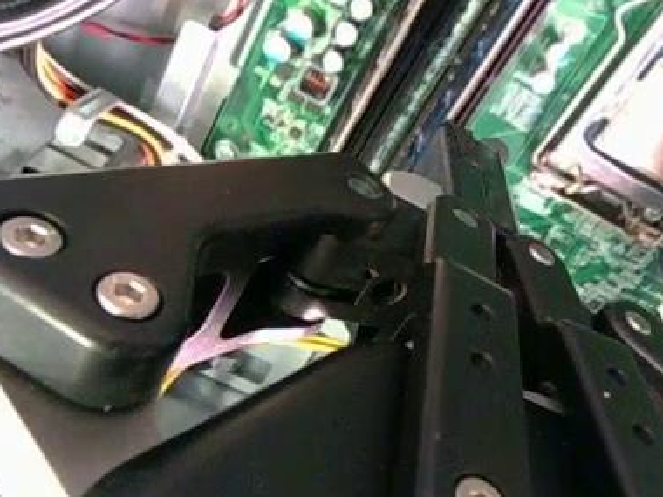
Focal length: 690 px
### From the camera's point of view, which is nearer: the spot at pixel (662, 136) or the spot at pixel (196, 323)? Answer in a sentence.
Depth-wise, of the spot at pixel (662, 136) and the spot at pixel (196, 323), the nearer is the spot at pixel (196, 323).

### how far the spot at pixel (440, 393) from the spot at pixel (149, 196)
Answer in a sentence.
The distance separating the spot at pixel (440, 393) and the spot at pixel (149, 196) is roughly 46 mm.

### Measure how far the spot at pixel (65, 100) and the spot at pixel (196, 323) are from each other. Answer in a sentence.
Between the spot at pixel (65, 100) and the spot at pixel (196, 323), the distance is 125 mm.

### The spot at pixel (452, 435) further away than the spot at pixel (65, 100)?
No

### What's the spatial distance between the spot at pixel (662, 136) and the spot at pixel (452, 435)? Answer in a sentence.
The actual distance between the spot at pixel (662, 136) and the spot at pixel (452, 435) is close to 159 mm.

